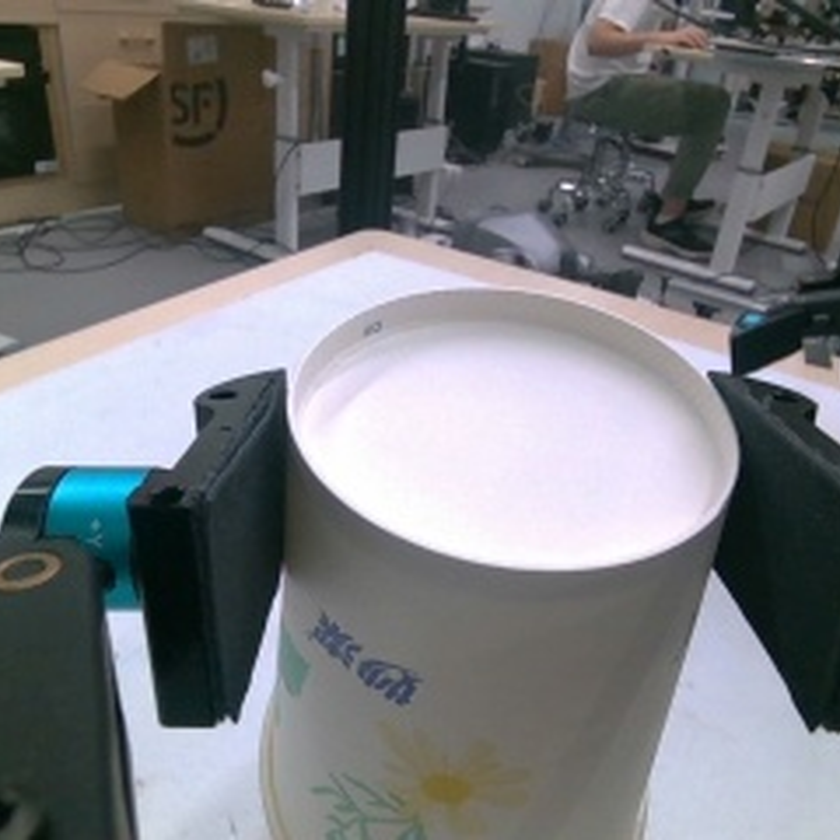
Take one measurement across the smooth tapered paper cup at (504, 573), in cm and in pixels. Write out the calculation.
Actual span ≈ 4.9 cm
Edge pixels: (289, 556), (701, 589)
Span in the image = √((701 − 289)² + (589 − 556)²) = 413 px
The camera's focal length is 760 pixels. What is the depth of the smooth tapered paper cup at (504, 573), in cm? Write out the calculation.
Depth = focal length × actual span ÷ span in the image = 760 × 4.9 ÷ 413 = 9.0 cm
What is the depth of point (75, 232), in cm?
250.7
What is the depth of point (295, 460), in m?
0.090
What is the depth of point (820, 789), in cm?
25.5
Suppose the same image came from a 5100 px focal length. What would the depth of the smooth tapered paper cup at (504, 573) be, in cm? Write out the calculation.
Depth = focal length × actual span ÷ span in the image = 5100 × 4.9 ÷ 413 = 60.5 cm
